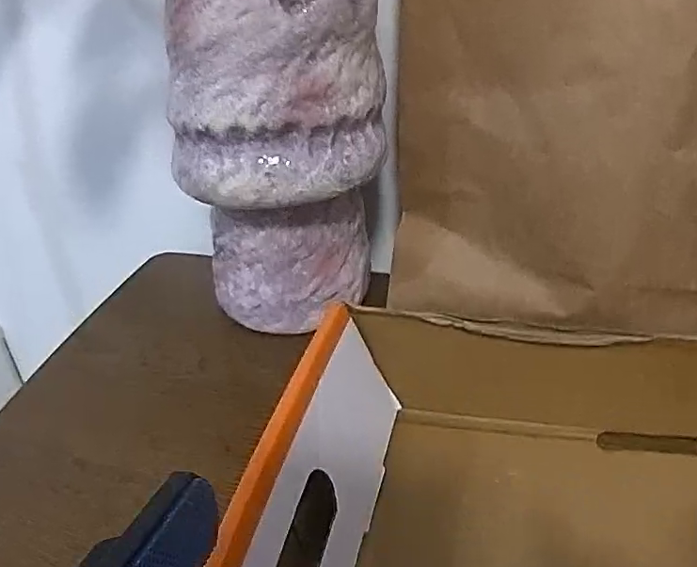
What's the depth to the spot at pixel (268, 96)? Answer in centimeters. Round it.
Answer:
Approx. 28 centimeters.
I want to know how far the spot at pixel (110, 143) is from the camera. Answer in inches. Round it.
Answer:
Approx. 19 inches.
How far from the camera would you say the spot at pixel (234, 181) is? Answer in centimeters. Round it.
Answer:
Approx. 30 centimeters.
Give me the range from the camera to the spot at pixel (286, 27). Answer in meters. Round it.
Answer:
Approx. 0.26 meters.
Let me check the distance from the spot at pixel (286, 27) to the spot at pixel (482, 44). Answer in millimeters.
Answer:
Approx. 111 millimeters.
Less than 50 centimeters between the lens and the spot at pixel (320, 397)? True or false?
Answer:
True.
